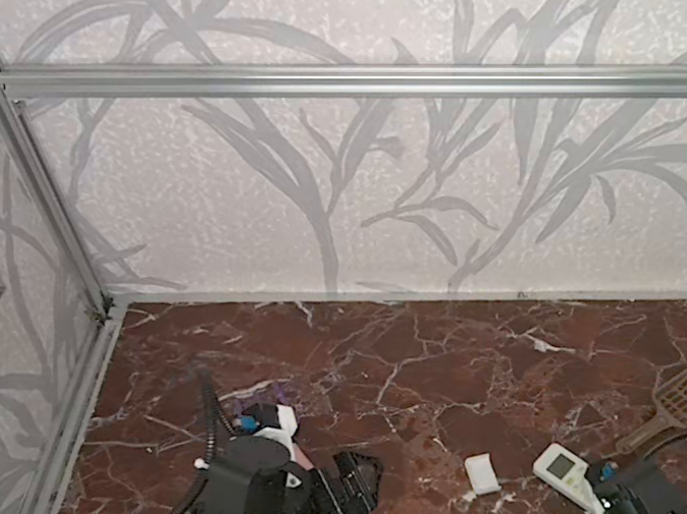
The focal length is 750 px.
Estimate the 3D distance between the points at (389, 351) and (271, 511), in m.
0.561
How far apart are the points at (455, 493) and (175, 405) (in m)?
0.439
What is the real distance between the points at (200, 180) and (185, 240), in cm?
12.5
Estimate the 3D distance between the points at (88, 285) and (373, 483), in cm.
74.1
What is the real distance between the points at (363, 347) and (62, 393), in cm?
48.2
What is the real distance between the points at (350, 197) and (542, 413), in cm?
43.8
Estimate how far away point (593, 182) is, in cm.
113.1
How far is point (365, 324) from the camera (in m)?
1.216
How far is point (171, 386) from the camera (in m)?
1.138
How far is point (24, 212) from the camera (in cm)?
108.0
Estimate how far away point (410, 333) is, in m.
1.209
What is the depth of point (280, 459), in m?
0.650
